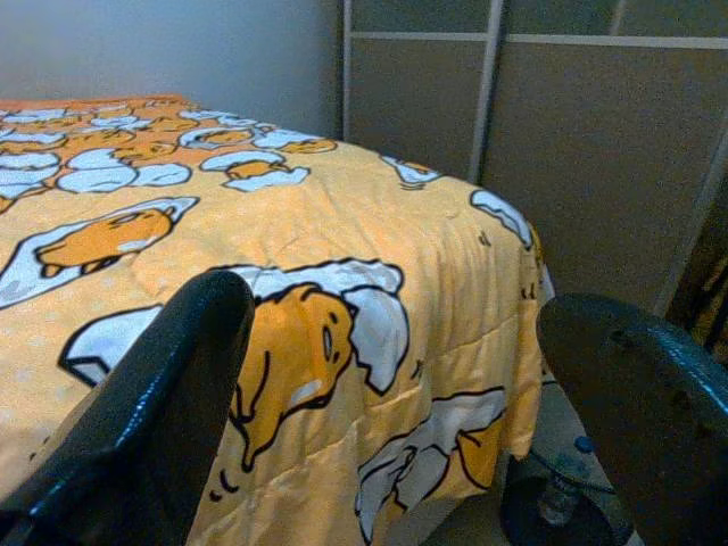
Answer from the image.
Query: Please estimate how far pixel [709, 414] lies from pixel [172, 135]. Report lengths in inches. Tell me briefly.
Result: About 40.3 in apart.
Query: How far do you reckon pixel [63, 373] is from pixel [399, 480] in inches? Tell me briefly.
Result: That's roughly 15.5 in.
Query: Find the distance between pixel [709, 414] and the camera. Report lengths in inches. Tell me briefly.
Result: Looks like 2.4 in.
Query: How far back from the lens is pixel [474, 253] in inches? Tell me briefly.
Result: About 23.2 in.
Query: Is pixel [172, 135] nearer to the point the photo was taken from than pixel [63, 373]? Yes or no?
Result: no
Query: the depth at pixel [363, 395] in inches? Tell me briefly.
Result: Approximately 17.7 in.
